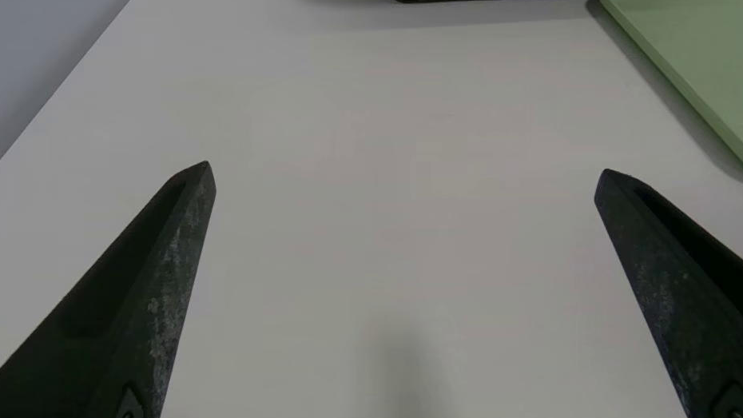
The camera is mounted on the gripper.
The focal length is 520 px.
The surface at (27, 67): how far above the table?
Around 1.8 cm

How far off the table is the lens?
Around 18.1 cm

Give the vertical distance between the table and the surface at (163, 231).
Around 11.4 cm

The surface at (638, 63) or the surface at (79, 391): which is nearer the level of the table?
The surface at (638, 63)

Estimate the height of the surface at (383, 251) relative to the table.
Around 0.0 cm

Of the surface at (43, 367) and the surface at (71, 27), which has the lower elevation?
The surface at (71, 27)

